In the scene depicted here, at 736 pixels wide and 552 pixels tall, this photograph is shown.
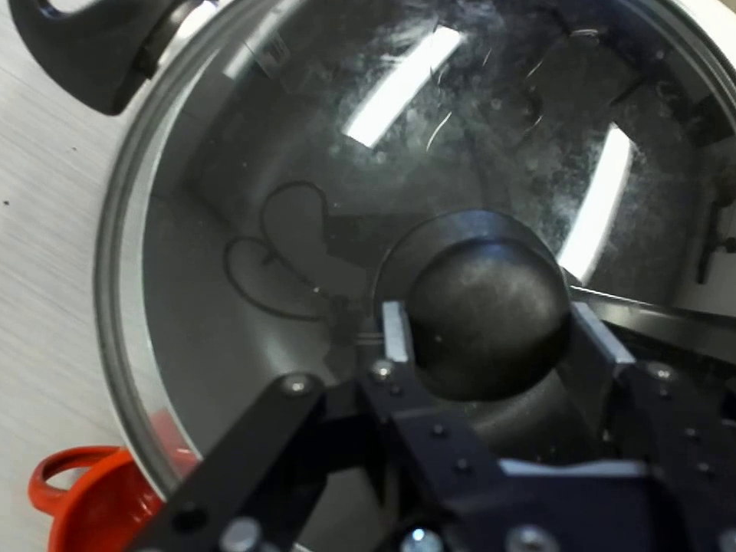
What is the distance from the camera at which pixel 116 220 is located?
0.195 metres

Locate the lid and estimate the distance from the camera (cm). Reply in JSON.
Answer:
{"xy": [362, 192], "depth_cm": 20.8}

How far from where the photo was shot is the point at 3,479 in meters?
0.310

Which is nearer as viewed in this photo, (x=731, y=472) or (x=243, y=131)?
(x=731, y=472)

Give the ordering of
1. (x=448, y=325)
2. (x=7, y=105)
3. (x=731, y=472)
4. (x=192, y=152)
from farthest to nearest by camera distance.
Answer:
(x=7, y=105) > (x=192, y=152) > (x=448, y=325) > (x=731, y=472)

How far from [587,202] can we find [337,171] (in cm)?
9.7

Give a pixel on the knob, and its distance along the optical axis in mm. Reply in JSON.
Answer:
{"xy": [488, 306], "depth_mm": 159}

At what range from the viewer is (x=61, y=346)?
0.306 m

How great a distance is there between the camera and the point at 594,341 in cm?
14.2

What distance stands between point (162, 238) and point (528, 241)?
0.411 feet

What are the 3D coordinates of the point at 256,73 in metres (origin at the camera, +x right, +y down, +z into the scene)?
(-0.039, -0.072, 0.200)

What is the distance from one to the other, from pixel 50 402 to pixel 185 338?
15.6 cm

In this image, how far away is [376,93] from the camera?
0.206 m

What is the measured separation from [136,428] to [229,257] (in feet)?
0.220

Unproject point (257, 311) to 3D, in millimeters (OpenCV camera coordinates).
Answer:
(-41, 13, 209)

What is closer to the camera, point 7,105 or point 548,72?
point 548,72

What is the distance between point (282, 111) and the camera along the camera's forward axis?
0.203 metres

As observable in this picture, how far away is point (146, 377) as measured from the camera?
0.649 ft

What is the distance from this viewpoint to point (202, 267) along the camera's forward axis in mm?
204
